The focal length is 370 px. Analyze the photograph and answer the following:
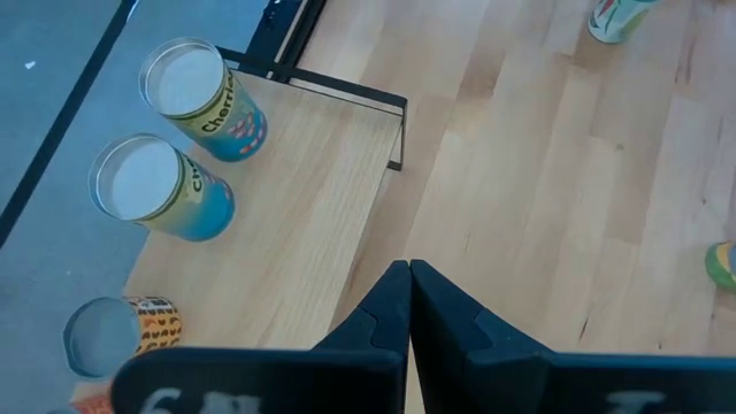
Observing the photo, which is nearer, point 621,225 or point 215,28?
point 621,225

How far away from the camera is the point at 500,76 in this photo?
539 mm

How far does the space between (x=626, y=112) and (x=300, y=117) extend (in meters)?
0.451

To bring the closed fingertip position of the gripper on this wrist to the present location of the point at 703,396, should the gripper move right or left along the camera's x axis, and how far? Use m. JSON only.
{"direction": "right", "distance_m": 0.022}

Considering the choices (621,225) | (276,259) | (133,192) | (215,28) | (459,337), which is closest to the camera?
(459,337)

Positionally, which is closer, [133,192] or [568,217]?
[133,192]

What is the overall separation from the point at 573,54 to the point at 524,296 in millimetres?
360

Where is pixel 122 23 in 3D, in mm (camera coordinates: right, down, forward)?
(-1135, -855, 1677)

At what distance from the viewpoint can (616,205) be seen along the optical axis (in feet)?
1.593

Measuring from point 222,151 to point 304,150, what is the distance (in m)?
0.076

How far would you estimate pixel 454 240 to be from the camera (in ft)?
1.599

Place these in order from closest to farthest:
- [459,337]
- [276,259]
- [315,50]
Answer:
[459,337]
[276,259]
[315,50]

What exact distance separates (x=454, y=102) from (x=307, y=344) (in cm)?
38.4

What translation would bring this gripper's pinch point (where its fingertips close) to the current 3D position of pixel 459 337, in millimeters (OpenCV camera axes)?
(5, 2, -47)

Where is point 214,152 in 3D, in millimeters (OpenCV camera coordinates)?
(-148, -55, 350)

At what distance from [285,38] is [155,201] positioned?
1.277 ft

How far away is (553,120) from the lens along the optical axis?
20.41 inches

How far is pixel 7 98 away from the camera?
5.349ft

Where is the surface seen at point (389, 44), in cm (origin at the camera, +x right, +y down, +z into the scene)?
(2.7, -25.3, 56.2)

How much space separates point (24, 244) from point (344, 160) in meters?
1.724

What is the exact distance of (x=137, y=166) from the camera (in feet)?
0.902

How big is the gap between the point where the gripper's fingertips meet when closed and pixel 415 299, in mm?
23

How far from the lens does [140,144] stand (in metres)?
0.279

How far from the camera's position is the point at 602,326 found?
17.81 inches

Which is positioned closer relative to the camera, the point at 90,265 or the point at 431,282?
the point at 431,282

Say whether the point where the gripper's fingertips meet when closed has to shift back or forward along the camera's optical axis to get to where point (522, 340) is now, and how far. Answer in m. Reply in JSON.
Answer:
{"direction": "back", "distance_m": 0.048}

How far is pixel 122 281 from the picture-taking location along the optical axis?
1.376 metres
